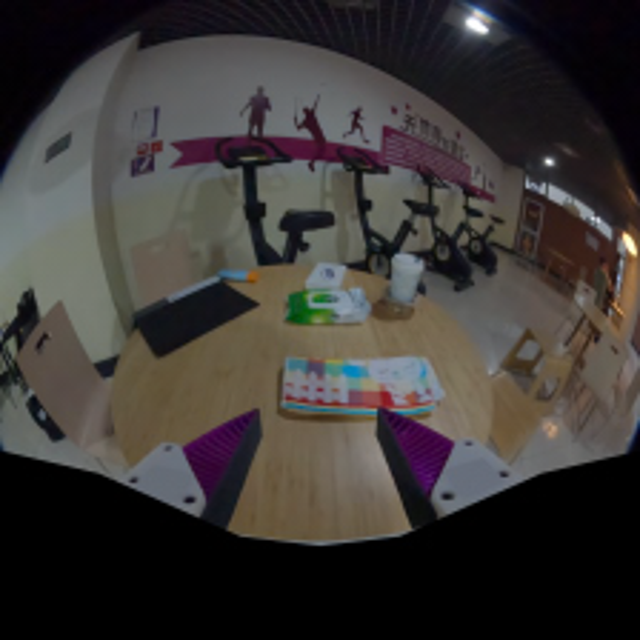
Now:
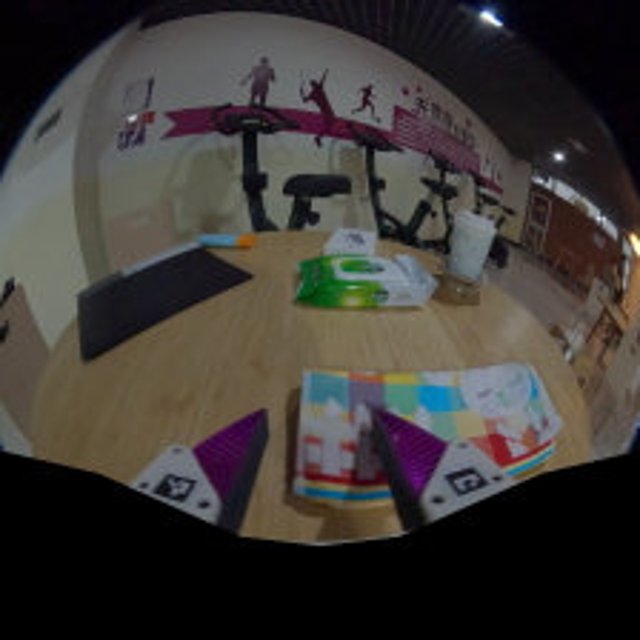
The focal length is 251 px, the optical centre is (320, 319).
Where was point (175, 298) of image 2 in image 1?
[212, 319]
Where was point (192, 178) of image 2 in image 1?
[199, 204]
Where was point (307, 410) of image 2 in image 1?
[287, 373]
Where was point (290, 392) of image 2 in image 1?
[280, 367]
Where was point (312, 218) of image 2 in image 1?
[303, 247]
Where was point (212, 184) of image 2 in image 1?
[217, 209]
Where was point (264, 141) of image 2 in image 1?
[262, 172]
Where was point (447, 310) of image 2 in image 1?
[381, 323]
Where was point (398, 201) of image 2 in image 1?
[387, 217]
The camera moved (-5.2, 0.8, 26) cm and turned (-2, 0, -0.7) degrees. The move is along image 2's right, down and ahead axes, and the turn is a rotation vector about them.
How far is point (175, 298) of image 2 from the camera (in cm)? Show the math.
Match in image 1: (212, 319)
Lens distortion: too large to triangulate
Depth ≈ 34.3 cm
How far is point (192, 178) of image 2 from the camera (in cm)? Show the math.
Match in image 1: (199, 204)
Lens distortion: too large to triangulate
Depth ≈ 139.3 cm
